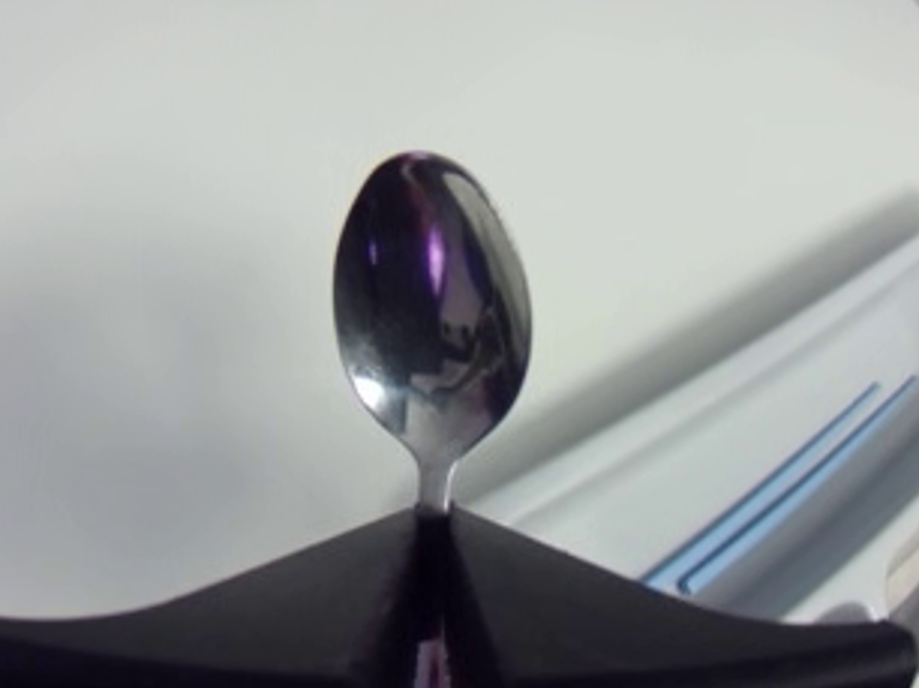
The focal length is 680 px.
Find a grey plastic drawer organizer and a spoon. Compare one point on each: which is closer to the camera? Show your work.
Grey plastic drawer organizer: at (791, 479), depth ≈ 24.7 cm
Spoon: at (439, 256), depth ≈ 9.4 cm
Depths: 9.4 < 24.7
Closer: spoon
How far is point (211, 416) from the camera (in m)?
0.22
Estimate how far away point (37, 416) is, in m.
0.21
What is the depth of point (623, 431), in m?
0.20
